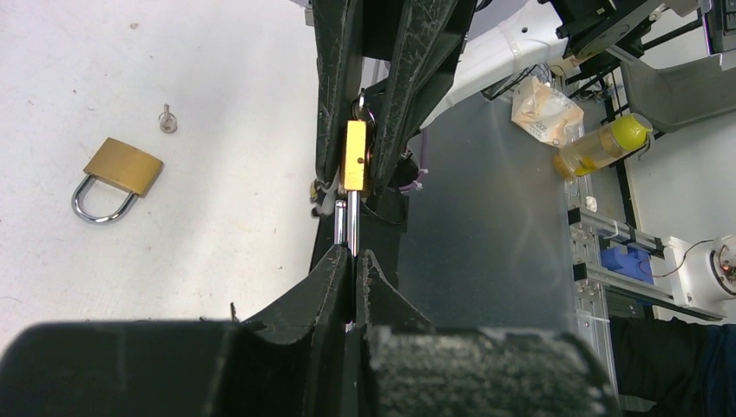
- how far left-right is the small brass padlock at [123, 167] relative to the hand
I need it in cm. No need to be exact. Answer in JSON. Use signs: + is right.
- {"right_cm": -28}
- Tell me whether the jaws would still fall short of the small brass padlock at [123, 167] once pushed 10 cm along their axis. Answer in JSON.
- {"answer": true}
